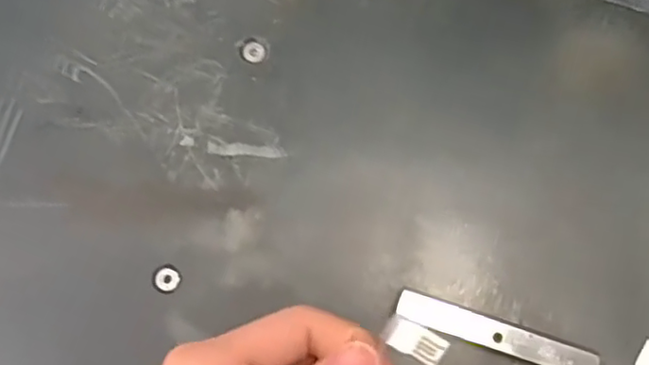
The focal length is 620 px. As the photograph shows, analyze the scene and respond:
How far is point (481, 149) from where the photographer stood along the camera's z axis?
0.329 m

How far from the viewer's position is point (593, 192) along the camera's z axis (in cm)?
31.8

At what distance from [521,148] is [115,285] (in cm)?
22.3

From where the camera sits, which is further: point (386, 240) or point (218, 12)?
point (218, 12)

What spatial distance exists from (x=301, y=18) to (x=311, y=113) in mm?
57

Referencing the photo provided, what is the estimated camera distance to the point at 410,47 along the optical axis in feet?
1.123

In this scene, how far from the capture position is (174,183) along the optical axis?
1.081ft

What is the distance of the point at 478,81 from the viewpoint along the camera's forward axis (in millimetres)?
337

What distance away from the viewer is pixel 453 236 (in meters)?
0.320

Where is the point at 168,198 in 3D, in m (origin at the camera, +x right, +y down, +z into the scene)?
(-0.081, 0.008, 0.328)

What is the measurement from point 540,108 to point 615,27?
0.066m

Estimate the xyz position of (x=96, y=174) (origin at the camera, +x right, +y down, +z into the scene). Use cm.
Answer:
(-12.0, -0.4, 33.2)

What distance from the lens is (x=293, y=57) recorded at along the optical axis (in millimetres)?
344

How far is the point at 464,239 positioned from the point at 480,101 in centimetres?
7.6

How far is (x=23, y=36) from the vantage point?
1.131ft

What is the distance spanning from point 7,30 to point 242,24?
127 millimetres

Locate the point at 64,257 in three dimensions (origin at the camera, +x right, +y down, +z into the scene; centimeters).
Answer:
(-13.5, 3.9, 32.7)

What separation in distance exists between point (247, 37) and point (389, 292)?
159 mm

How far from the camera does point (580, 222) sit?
317mm
